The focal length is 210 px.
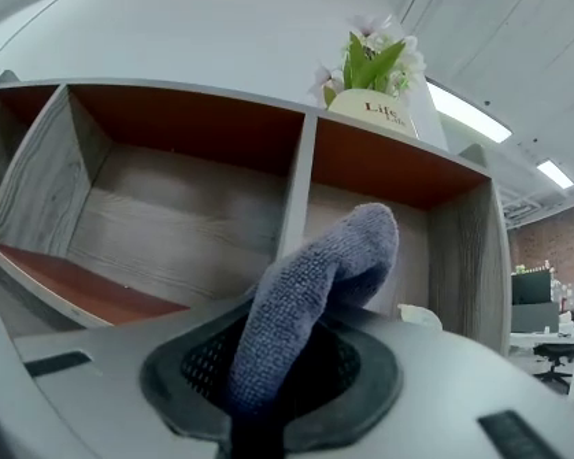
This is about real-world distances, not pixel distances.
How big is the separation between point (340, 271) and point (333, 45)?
1.933 feet

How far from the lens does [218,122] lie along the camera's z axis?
0.201 m

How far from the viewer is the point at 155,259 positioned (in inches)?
9.82

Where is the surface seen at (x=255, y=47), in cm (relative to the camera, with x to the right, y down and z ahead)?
(-6.9, -40.6, 35.5)

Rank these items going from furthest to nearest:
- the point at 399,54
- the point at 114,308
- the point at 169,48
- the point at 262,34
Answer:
the point at 262,34, the point at 169,48, the point at 399,54, the point at 114,308

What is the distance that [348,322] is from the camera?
0.074m

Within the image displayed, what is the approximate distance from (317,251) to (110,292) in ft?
0.807

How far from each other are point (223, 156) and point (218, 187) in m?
0.044

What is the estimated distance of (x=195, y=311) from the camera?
0.086 meters

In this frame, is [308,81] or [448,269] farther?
[308,81]

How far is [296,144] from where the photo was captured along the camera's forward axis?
213 mm

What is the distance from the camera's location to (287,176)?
29.8cm

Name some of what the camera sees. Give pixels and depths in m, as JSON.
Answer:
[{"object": "cloth", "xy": [311, 287], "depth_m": 0.065}]

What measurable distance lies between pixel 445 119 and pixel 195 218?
7.319 feet

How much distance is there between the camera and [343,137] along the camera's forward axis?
19.4cm

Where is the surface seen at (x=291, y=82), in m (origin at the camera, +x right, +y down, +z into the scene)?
(0.010, -0.285, 0.343)

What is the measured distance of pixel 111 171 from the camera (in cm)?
25.8

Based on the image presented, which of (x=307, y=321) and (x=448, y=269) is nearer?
(x=307, y=321)
